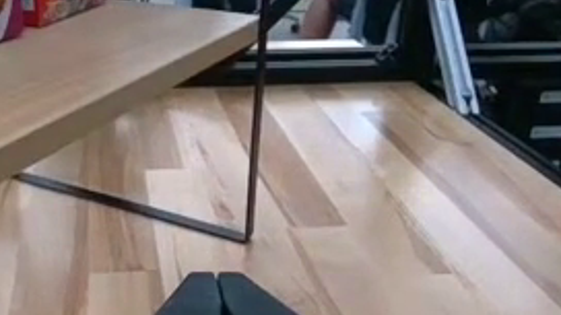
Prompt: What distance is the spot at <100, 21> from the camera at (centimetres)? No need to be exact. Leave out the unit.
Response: 36

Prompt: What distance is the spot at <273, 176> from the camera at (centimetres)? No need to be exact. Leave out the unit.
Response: 54

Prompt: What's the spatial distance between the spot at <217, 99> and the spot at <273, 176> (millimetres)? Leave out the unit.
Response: 189

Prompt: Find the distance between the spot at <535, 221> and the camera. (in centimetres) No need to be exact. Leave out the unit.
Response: 50

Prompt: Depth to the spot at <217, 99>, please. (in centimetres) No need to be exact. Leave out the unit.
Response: 70

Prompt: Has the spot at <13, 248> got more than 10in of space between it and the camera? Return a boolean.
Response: true

